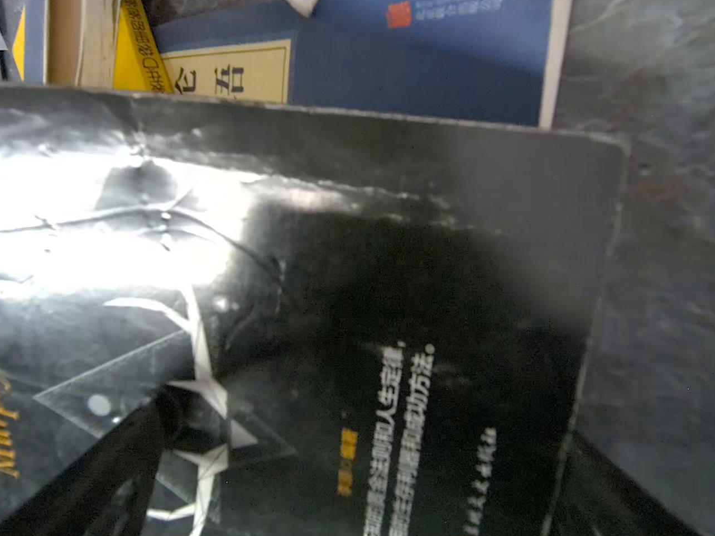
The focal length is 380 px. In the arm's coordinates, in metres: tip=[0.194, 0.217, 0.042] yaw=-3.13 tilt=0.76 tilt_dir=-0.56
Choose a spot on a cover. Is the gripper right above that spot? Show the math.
Cover: at (61, 250)
Spot straight below the gripper: (335, 427)
Error right in the picture ≈ -0.043 m
Error up in the picture ≈ 0.044 m
Picture right, in the arm's axes = (cos(yaw), sin(yaw)) = (cos(-3.13), sin(-3.13)) = (-1.000, -0.012)
Picture up, in the arm's axes = (-sin(yaw), cos(yaw)) = (0.012, -1.000)
Move = error right * picture right + error up * picture up = -0.043 * (-1.000, -0.012) + 0.044 * (0.012, -1.000) = (0.044, -0.043) m
New position = tip + move = (0.194, 0.217) + (0.044, -0.043) = (0.238, 0.174) m
Length of the move = sqrt(0.044^2 + (-0.043)^2) = 0.062 m
Lined up (within 0.02 m)? 0.062 >= 0.02, so no
